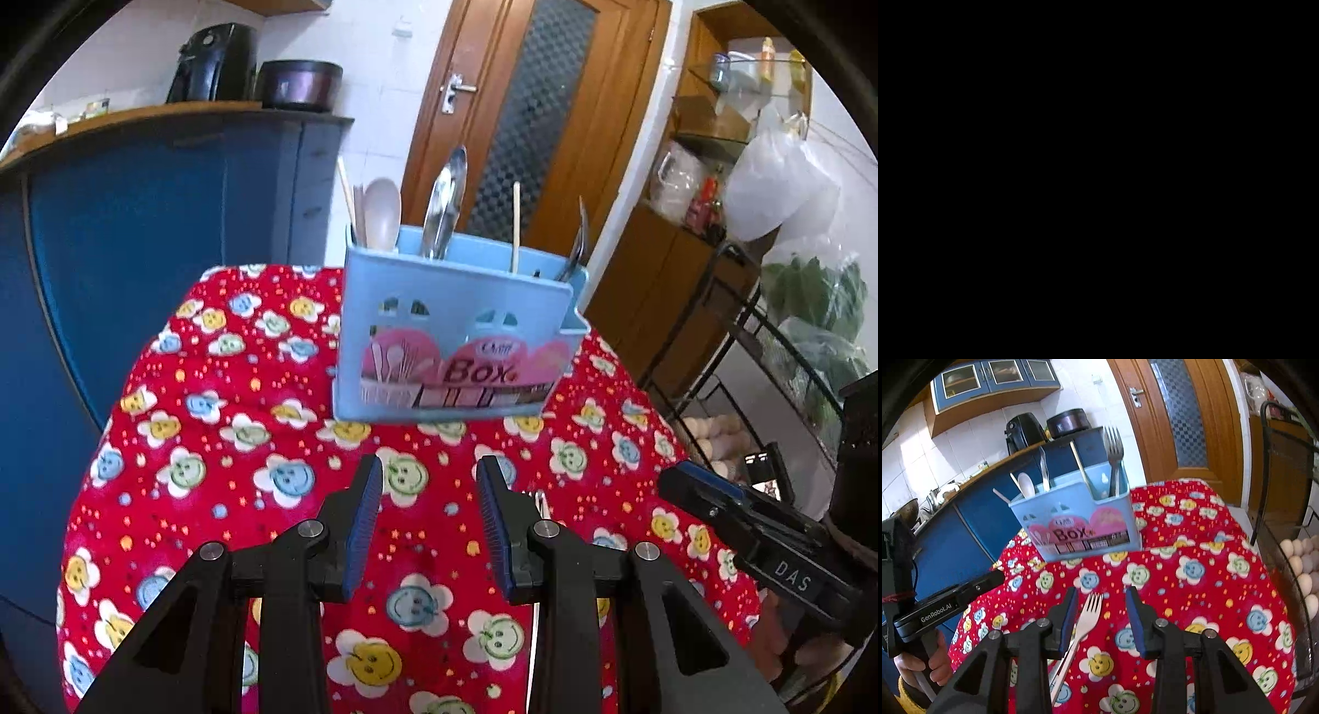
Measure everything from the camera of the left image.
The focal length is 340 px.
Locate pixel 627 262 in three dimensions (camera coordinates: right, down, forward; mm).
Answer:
(730, -426, 1067)

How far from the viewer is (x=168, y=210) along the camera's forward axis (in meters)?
0.407

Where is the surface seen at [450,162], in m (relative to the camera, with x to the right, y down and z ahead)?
(0.012, -0.148, 0.201)

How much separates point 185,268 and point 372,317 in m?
0.592

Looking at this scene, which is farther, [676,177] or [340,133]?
[340,133]

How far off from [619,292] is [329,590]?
1.311 m

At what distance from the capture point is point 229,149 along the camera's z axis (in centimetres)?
49.8

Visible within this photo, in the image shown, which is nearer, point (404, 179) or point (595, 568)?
point (595, 568)

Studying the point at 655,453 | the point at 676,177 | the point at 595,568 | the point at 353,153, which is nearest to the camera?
the point at 595,568

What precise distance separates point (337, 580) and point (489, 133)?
1.398 metres

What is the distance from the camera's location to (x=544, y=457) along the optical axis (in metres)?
0.262

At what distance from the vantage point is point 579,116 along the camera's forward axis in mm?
947

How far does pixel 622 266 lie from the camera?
1.099 m

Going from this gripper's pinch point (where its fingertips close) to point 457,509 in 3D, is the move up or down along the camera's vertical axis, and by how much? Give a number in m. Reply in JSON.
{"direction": "down", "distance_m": 0.053}

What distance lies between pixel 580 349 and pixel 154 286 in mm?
713

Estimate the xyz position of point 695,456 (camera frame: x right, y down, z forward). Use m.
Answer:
(0.377, 0.113, 0.368)

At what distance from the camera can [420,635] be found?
0.472 feet

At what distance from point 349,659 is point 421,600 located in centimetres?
5.5

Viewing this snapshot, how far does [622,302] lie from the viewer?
3.525ft

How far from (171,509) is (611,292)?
1394 mm

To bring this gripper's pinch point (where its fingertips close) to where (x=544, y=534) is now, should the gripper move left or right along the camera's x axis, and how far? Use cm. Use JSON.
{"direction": "right", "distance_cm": 2.8}

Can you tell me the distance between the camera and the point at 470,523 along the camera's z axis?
0.204 metres

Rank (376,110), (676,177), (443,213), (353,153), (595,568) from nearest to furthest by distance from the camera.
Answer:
(595,568) → (443,213) → (676,177) → (376,110) → (353,153)

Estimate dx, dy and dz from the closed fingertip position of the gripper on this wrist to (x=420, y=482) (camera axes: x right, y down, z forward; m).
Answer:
(-0.007, 0.034, 0.084)

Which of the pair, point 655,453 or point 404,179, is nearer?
point 655,453

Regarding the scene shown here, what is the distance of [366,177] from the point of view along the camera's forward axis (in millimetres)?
1203

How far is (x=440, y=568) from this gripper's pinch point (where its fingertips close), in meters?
0.093
